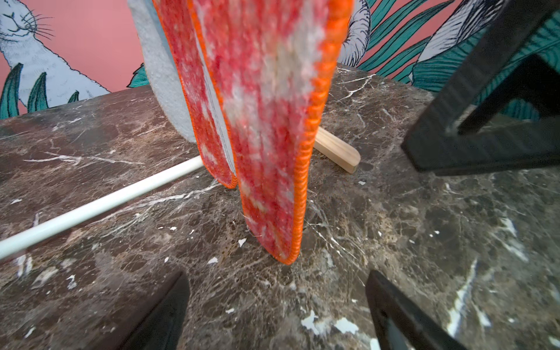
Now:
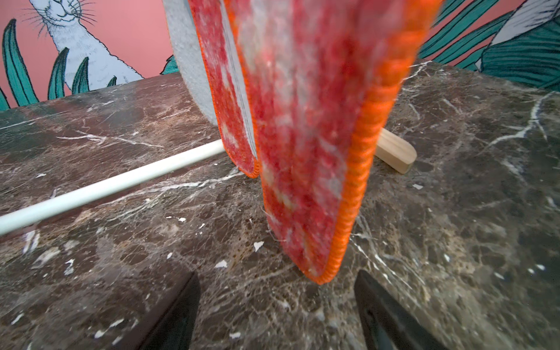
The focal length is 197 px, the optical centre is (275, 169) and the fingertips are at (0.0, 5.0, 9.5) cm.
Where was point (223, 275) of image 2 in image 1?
[215, 268]
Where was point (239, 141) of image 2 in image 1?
[218, 159]
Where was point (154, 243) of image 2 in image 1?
[150, 251]
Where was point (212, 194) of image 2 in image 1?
[197, 203]
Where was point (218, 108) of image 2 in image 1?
[198, 132]
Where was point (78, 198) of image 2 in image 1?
[66, 221]
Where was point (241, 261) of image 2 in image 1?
[229, 256]
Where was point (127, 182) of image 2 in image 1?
[115, 201]
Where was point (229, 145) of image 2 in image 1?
[208, 161]
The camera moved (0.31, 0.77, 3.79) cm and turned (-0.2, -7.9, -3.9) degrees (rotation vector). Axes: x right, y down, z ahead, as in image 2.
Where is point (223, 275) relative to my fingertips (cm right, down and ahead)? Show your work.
Same point in image 1: (215, 268)
Lens distortion: small, but non-square pixels can throw off triangulation
Depth by eye ≈ 13.3 cm
Right of the camera ≈ -3.5 cm
Down from the camera ≈ 6.7 cm
Offset = (right, down, depth) - fingertips = (-3.5, 6.7, 13.3) - (0.0, 5.0, 9.5) = (-3.5, 1.7, 3.8) cm
Between the fingers? no
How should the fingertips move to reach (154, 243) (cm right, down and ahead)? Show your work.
Same point in image 1: (150, 251)
Lens distortion: small
Corrected for the turn = (150, 251) rotated by (0.2, 7.9, 3.9) degrees = (181, 237)
Disparity in x = 181 - 154 = 27 px
Pixels from centre = 181 - 275 = -94 px
Depth = (focal length * move right - pixels from centre * move ahead) / disparity = (197 * 0.31 - (-94) * 3.79) / 27 = (61.07 - (-356.26)) / 27 = 417.33 / 27 = 15.5 cm
Right of the camera ≈ -9.5 cm
Down from the camera ≈ 5.5 cm
Offset = (right, down, depth) - fingertips = (-9.5, 5.5, 15.5) - (0.0, 5.0, 9.5) = (-9.5, 0.5, 6.0) cm
Between the fingers? no
